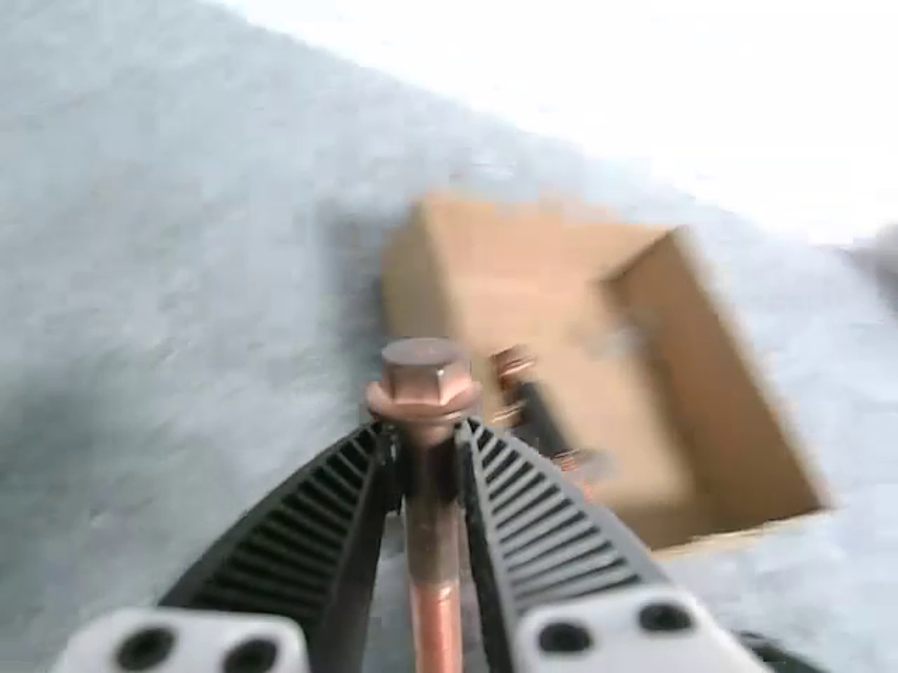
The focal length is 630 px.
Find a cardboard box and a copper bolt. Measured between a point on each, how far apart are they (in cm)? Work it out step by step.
Cardboard box: at (647, 377), depth ~ 33.6 cm
Copper bolt: at (425, 391), depth ~ 11.0 cm
Offset across the image ~ 11.0 cm
Depth offset = 33.6 - 11.0 = 22.6 cm
Straight-line distance = sqrt(offset across the image**2 + depth offset**2) = sqrt(11.0**2 + 22.6**2) = 25.1 cm
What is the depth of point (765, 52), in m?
0.401
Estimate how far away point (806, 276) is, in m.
0.495
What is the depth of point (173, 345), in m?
0.238
